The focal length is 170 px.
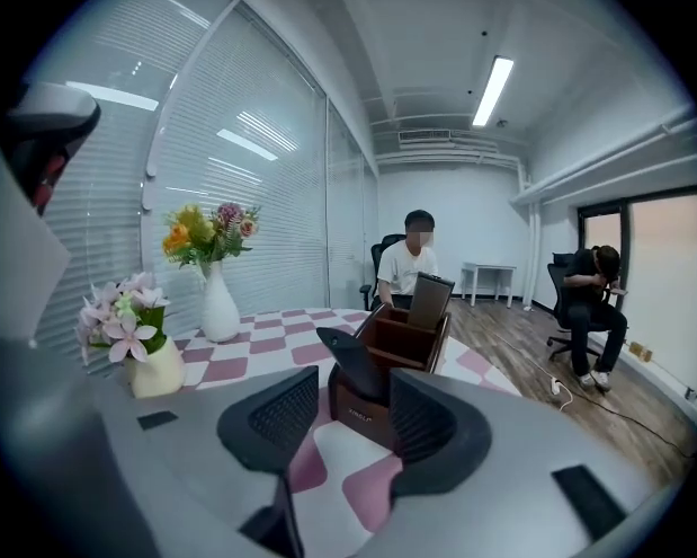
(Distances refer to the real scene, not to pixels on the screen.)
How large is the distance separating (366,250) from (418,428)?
93.77 inches

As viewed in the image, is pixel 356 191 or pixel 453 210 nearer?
pixel 356 191

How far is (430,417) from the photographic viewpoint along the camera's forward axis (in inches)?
2.42

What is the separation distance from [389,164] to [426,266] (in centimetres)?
272.2

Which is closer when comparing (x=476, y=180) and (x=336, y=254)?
(x=336, y=254)

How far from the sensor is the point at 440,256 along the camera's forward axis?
9.777ft

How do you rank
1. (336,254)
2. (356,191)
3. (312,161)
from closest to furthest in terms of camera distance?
1. (312,161)
2. (336,254)
3. (356,191)

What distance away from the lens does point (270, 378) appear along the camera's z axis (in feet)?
0.26

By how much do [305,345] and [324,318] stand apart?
17.3cm

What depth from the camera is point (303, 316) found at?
55.6cm

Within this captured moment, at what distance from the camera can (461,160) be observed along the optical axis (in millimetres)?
2346

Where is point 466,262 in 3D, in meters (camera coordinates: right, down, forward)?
(2.213, -0.329, 2.783)

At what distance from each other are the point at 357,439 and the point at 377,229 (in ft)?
10.61

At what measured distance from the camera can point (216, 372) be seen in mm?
248

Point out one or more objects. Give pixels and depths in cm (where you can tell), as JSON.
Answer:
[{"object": "table", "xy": [269, 326], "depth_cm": 47.3}, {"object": "cream pot", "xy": [159, 372]}, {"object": "remote control", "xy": [356, 357]}, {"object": "wooden holder", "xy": [418, 345], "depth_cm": 19.8}, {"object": "white flower vase", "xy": [219, 307], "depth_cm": 35.6}]

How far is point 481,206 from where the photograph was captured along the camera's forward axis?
8.369ft

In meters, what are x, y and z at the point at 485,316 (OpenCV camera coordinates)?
(2.041, 0.543, 2.067)

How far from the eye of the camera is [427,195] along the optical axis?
2879 millimetres
